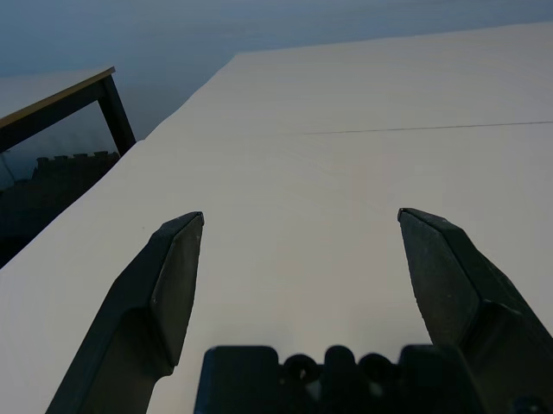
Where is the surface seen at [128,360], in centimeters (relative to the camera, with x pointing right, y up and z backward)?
(-3.5, -3.5, -7.9)

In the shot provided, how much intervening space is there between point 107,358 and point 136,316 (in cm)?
1.2

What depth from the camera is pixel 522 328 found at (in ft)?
0.226

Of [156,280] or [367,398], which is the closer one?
[367,398]

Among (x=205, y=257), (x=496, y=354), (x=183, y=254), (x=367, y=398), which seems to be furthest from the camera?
(x=205, y=257)

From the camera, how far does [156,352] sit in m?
0.090

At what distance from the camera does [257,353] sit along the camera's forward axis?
0.206 feet

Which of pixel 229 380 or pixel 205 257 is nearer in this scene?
pixel 229 380

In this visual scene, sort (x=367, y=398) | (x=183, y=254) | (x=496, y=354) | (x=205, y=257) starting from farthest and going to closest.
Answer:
(x=205, y=257)
(x=183, y=254)
(x=496, y=354)
(x=367, y=398)

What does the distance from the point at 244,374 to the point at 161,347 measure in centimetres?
4.1

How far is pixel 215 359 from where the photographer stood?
61 mm

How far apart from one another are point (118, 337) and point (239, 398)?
1.41 inches

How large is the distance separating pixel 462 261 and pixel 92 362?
8.7 cm

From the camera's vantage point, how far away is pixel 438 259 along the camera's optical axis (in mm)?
96

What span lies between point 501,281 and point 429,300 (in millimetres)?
24

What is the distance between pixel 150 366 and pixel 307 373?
0.049 meters

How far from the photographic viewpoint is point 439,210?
269 mm

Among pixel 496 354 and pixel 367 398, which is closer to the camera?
pixel 367 398

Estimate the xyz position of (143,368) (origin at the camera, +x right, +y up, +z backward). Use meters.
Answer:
(-0.034, -0.041, -0.086)

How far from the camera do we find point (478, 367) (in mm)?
80

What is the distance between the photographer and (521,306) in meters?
0.073

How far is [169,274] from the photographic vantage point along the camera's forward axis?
3.77 inches

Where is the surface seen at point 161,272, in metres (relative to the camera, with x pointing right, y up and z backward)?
(-0.031, -0.017, -0.090)
